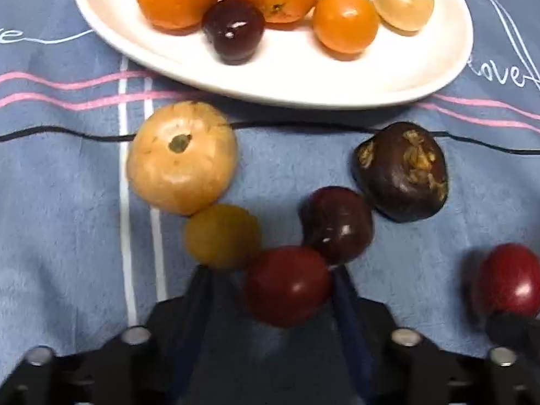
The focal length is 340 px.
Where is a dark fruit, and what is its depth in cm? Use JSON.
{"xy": [335, 216], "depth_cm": 12.7}
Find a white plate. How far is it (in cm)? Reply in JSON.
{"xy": [289, 70], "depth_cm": 16.2}
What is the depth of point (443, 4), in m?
0.190
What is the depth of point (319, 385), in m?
0.119
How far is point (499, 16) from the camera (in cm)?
23.1
